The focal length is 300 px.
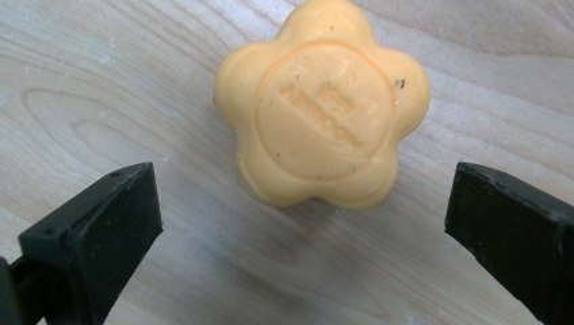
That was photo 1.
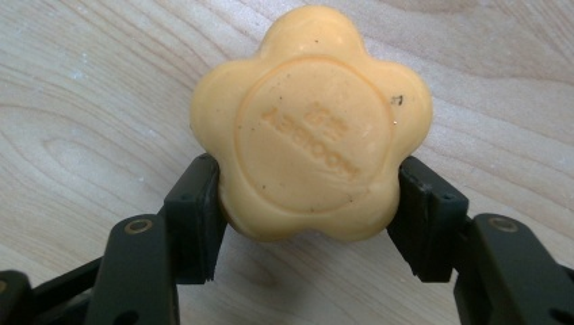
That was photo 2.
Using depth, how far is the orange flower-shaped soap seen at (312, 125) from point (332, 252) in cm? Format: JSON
{"estimate_cm": 7.0}

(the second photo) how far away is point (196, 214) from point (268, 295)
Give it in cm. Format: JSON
{"estimate_cm": 7.2}

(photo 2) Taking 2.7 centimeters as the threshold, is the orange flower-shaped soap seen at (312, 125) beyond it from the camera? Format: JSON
{"estimate": true}

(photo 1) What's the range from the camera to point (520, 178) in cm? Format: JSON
{"estimate_cm": 11.8}

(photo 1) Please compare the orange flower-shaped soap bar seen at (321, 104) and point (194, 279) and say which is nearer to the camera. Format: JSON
{"estimate": "orange flower-shaped soap bar seen at (321, 104)"}

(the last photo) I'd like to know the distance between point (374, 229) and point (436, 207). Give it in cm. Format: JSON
{"estimate_cm": 1.5}

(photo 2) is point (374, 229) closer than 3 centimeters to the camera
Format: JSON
{"estimate": false}

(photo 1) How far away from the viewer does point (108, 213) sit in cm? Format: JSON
{"estimate_cm": 6.5}

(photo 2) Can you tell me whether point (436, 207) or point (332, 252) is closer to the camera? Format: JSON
{"estimate": "point (436, 207)"}

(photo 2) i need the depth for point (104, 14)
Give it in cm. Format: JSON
{"estimate_cm": 10.2}

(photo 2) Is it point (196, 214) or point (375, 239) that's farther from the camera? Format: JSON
{"estimate": "point (375, 239)"}

